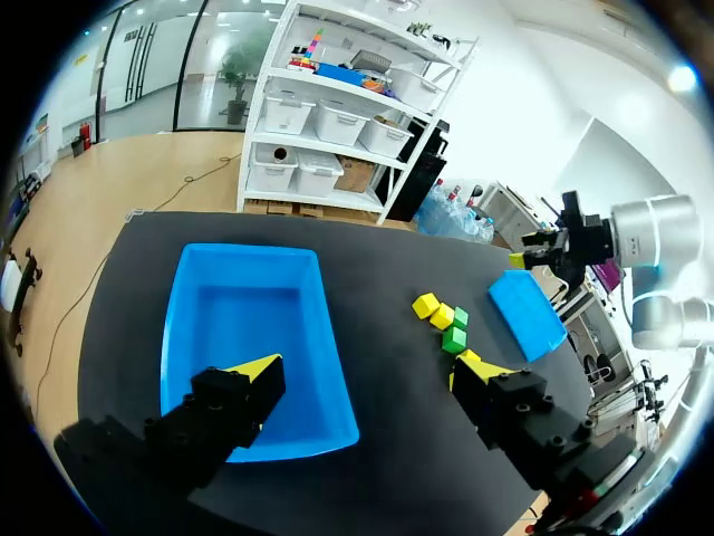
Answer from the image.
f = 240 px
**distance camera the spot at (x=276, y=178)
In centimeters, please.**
Approximately 131.3 cm

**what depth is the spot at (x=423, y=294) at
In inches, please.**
Approximately 17.1 in

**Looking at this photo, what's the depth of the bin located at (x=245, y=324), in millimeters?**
Approximately 259 mm

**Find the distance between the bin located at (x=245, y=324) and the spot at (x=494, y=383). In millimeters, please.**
Approximately 275 mm

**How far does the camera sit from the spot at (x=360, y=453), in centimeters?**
Approximately 20.9 cm

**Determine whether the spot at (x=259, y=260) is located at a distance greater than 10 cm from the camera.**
Yes

